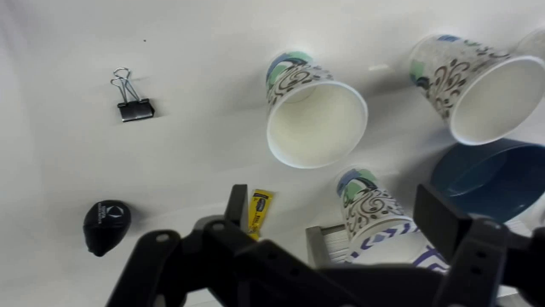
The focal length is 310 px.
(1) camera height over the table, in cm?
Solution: 32.7cm.
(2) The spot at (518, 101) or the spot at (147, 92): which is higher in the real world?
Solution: The spot at (518, 101).
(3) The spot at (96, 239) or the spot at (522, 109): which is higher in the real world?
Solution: The spot at (522, 109).
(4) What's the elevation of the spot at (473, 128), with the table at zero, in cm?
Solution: 9.6cm.
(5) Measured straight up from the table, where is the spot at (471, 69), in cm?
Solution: 9.4cm.
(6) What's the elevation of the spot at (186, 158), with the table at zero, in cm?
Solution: 0.0cm.
